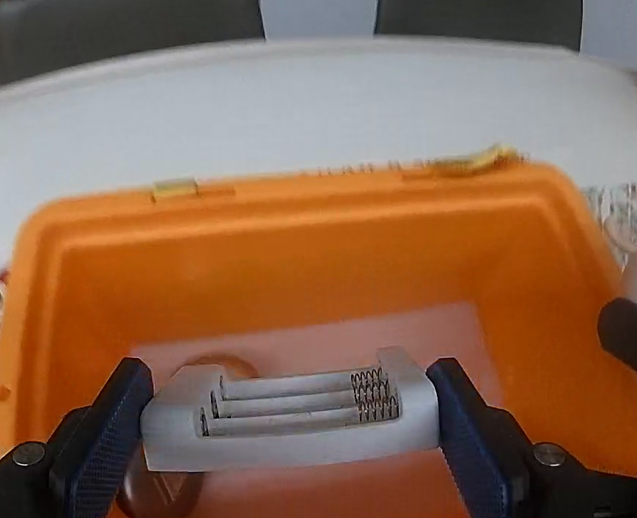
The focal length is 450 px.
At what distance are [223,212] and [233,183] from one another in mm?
14

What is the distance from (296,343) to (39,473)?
0.24 m

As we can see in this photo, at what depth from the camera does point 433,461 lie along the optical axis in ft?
0.88

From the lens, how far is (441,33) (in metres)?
0.59

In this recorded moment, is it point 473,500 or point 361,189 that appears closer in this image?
point 473,500

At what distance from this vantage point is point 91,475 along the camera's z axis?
7.3cm

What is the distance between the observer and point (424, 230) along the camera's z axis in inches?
9.31

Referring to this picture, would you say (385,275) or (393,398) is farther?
(385,275)

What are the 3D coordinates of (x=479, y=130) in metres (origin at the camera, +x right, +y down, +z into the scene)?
(0.182, -0.142, 0.469)

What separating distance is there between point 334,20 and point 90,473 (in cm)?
108.8

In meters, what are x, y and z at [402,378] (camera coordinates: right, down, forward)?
(0.022, 0.031, 0.113)

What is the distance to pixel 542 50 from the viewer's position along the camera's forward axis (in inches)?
23.90

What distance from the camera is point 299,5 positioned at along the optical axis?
0.92 m

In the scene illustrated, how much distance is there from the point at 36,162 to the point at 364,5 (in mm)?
852

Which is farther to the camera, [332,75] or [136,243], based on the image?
[332,75]

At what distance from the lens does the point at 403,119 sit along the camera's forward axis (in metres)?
0.47

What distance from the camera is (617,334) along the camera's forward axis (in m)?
0.13

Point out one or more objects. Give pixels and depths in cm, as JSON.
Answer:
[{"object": "open orange box", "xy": [294, 249], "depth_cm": 22.9}, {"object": "grey battery holder", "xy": [286, 410], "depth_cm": 11.8}]
